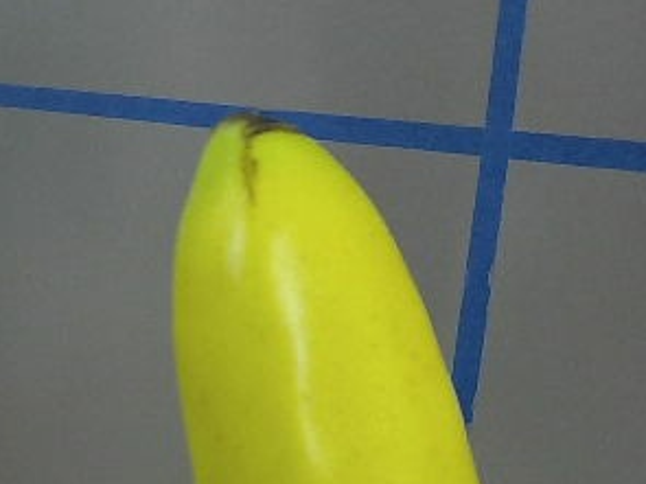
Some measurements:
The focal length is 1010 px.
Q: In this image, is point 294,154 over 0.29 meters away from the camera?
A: No.
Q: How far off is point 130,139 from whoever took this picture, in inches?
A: 16.7 inches.
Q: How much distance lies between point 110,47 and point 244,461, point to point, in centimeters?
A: 32.1 centimeters.
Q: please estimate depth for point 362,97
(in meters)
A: 0.382 meters.
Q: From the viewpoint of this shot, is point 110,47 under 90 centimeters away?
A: Yes.
